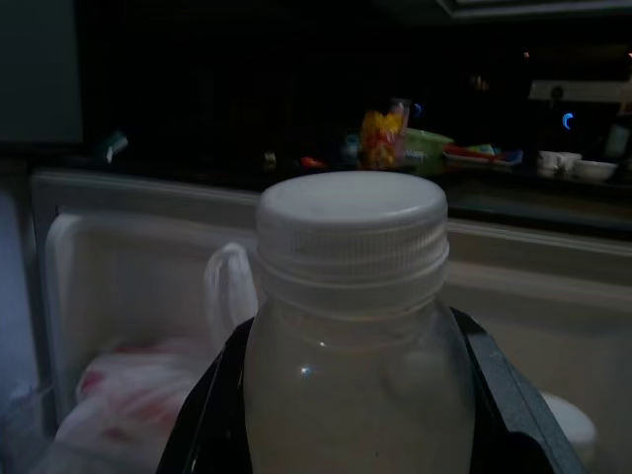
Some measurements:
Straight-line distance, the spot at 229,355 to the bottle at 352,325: 1.1 inches.
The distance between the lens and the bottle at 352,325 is 2.6 inches.
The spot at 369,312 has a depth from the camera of 2.6 inches.
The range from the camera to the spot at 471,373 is 3.0 inches.
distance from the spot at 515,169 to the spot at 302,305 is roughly 40.6 inches
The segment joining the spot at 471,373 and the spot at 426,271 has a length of 1.1 inches.
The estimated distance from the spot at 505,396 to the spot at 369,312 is 1.1 inches.
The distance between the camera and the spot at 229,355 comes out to 3.2 inches.
